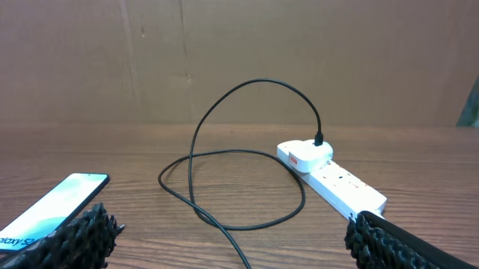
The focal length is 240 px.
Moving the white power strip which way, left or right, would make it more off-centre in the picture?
right
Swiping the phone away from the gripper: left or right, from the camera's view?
left
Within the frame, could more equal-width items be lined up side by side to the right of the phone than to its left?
yes
